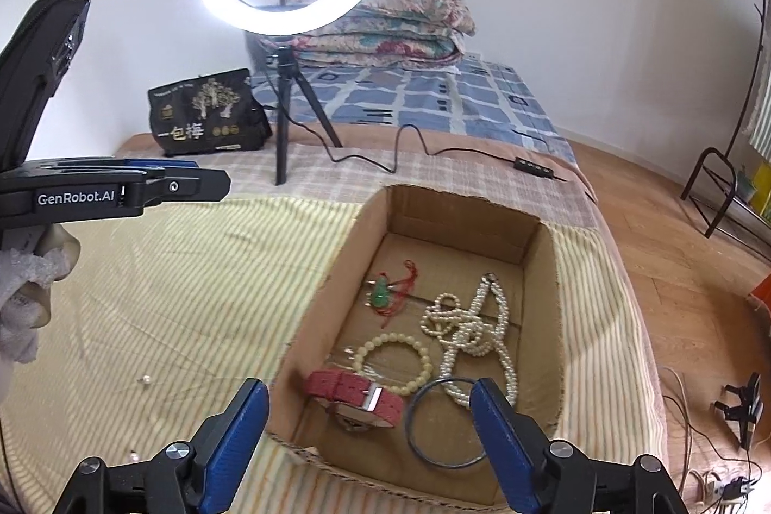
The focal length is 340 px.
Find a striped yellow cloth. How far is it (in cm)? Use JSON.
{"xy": [190, 297], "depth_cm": 31.0}
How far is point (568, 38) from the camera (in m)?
0.972
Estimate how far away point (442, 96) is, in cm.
75.4
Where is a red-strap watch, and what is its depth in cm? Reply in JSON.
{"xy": [359, 400], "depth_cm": 18.7}
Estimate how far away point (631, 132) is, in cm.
118.6
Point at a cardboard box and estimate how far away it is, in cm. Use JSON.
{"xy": [456, 238], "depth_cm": 33.5}
